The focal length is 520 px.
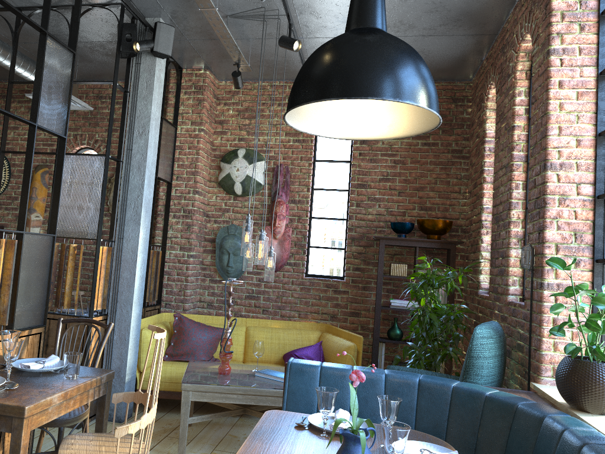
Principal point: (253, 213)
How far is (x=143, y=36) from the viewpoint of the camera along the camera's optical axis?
439 cm

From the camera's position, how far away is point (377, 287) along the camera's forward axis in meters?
4.92

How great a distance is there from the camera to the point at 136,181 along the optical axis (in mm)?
4278

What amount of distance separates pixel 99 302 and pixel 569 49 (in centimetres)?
362

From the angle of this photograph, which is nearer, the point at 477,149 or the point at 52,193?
the point at 52,193

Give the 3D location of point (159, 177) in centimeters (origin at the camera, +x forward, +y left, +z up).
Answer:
(510, 92, 35)

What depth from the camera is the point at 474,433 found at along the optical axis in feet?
8.03

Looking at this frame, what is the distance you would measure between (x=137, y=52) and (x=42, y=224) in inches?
114

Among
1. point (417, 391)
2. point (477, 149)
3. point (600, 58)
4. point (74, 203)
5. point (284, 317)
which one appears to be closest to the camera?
point (417, 391)

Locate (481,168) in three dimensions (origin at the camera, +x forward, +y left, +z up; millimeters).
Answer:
(4543, -1995, 396)

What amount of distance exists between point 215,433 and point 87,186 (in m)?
2.17

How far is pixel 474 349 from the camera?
2886 mm

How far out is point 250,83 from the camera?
5758mm

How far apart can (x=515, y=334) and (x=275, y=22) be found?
295 cm

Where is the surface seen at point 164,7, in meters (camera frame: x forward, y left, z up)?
(4.20, 0.72, 1.66)

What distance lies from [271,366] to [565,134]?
2.67 meters

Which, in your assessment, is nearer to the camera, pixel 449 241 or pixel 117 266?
pixel 117 266

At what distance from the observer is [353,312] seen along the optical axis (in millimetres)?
5280

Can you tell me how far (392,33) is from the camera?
14.3ft

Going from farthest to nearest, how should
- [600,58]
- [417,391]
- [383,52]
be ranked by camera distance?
[600,58] → [417,391] → [383,52]

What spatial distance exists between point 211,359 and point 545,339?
2.89 m

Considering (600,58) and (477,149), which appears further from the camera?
(477,149)

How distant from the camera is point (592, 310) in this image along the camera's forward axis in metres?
2.75
